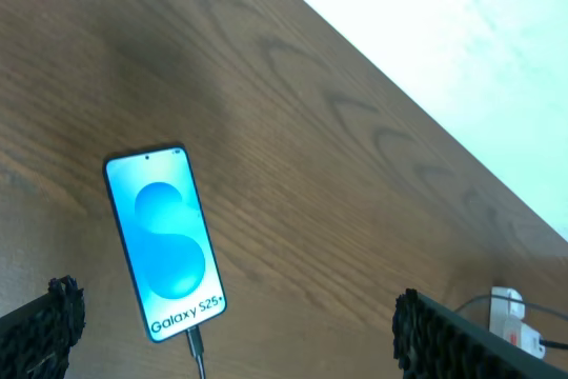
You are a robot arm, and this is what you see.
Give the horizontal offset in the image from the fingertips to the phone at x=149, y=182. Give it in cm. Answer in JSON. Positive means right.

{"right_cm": -7.5}

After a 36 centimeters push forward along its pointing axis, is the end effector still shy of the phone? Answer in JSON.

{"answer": false}

